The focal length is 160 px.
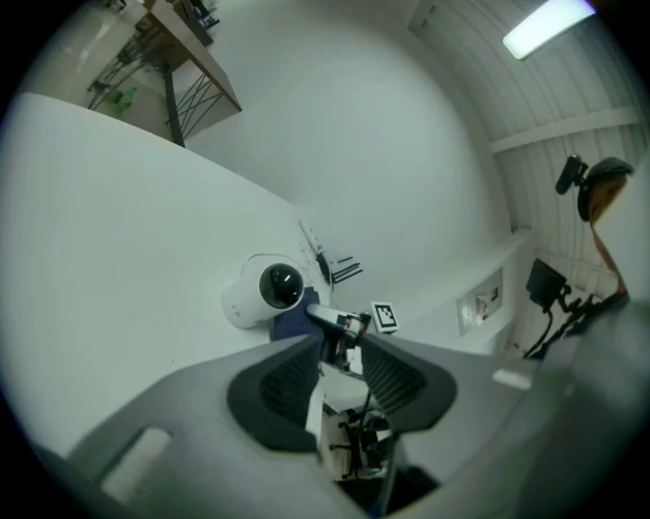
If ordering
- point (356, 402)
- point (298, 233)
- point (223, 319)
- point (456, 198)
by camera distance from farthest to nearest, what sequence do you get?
point (356, 402)
point (456, 198)
point (298, 233)
point (223, 319)

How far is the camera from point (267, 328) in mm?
264

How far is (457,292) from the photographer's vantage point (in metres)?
0.951

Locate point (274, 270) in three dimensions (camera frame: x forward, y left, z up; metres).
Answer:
(0.199, 0.066, -0.015)

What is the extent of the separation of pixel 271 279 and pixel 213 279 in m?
0.096

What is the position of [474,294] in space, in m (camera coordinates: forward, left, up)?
(0.938, -1.196, -0.288)

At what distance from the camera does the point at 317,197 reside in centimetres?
104.3

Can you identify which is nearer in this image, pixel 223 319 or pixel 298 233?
pixel 223 319

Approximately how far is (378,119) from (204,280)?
1.380 meters

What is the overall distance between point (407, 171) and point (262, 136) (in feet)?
3.605

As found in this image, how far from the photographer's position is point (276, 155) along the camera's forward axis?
0.980 m

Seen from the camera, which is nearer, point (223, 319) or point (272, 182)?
point (223, 319)

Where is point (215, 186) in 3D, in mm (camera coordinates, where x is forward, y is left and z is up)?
(286, 241, 158)

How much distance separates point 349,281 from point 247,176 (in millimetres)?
1102

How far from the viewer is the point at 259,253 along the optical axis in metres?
0.364

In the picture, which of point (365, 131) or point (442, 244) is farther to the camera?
point (442, 244)

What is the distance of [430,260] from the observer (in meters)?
1.070

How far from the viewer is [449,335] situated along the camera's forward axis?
1.021m

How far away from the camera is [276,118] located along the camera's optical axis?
2.973 feet

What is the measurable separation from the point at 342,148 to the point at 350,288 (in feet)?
3.358

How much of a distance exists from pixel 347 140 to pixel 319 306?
1.145 m

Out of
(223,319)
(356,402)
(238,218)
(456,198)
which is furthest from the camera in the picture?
(356,402)

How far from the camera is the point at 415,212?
3.322 ft
